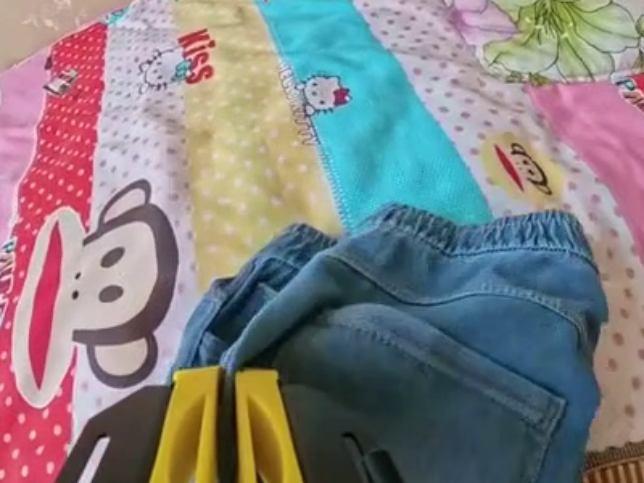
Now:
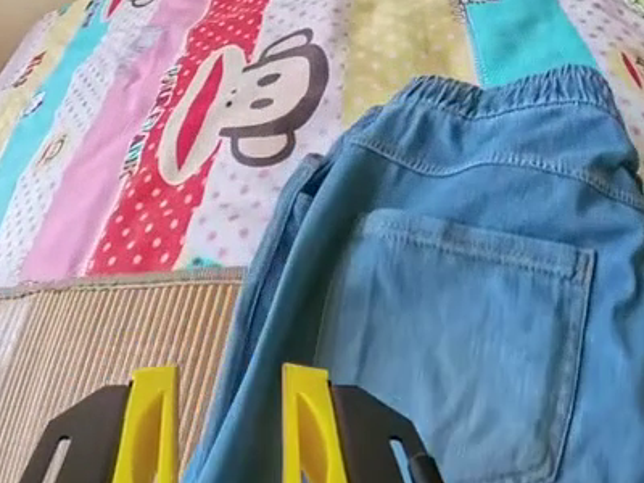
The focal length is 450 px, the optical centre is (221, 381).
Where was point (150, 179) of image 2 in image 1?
[11, 401]
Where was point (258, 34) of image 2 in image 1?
[91, 190]
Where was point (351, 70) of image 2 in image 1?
[201, 238]
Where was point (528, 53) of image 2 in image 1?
[393, 173]
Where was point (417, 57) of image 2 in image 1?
[270, 206]
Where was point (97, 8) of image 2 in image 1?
out of view
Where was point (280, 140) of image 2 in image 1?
[140, 349]
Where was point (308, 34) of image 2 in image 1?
[145, 188]
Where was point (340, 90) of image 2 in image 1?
[194, 271]
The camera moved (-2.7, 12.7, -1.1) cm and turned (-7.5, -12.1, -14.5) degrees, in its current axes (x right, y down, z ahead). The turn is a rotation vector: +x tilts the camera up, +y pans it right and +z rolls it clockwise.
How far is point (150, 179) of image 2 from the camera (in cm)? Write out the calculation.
Same point in image 1: (11, 401)
Lens distortion: too large to triangulate
Estimated depth ≈ 40.8 cm
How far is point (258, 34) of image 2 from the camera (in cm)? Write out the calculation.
Same point in image 1: (91, 190)
Lens distortion: too large to triangulate
Estimated depth ≈ 42.8 cm
